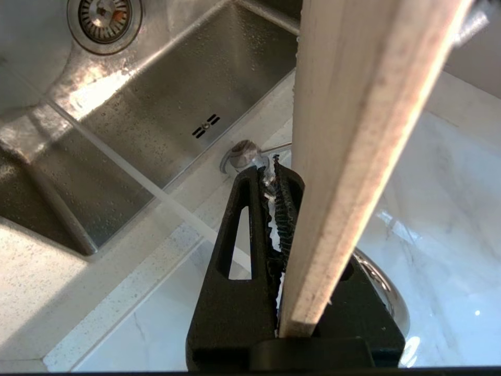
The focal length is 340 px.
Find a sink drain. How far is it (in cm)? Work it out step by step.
Position in the image: (104, 20)
Edges: (69, 27), (139, 27)
Size in pixels = 139 − 69 = 70 px
Physical size ≈ 10.4 cm
Distance from the camera = focal length × physical size / size in pixels = 340 × 10.4 / 70 = 50.5 cm
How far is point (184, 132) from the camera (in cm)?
51.3
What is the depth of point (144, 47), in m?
0.537
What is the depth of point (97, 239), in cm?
46.1
